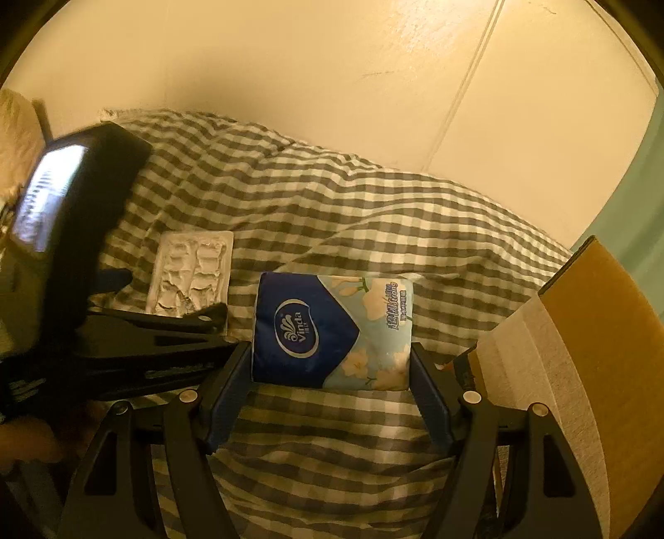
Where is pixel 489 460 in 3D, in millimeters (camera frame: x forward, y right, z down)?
(44, 41, 48)

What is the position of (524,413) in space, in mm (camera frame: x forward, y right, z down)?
(61, 68, 48)

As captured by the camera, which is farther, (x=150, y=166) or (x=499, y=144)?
(x=499, y=144)

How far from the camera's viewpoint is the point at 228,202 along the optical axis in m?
0.211

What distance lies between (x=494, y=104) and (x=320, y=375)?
326 mm

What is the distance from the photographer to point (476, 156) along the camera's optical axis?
0.258 m

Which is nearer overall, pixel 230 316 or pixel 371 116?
pixel 230 316

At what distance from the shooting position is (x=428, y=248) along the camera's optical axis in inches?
8.34

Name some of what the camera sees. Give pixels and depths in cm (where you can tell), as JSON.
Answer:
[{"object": "cream wall", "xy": [332, 83], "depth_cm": 22.9}, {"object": "open cardboard box", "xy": [581, 353]}, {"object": "blister pack", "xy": [191, 270], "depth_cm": 17.9}, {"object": "duvet", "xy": [374, 216], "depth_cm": 22.1}, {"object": "beige pillow", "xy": [17, 137]}, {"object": "blue Vinda tissue pack", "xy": [332, 332], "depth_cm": 10.1}]

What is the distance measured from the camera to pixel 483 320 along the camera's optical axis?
0.627ft

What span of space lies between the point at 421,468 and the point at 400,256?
0.535 ft

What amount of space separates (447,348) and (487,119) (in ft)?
0.863

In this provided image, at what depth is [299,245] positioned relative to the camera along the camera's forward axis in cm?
20.7

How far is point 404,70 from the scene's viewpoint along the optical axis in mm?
203

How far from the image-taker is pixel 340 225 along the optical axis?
22.0cm

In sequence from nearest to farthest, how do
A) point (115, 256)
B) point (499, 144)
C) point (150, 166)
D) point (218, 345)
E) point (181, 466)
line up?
point (181, 466)
point (218, 345)
point (115, 256)
point (150, 166)
point (499, 144)

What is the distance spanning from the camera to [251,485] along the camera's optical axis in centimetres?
10.0

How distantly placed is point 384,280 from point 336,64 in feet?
0.849
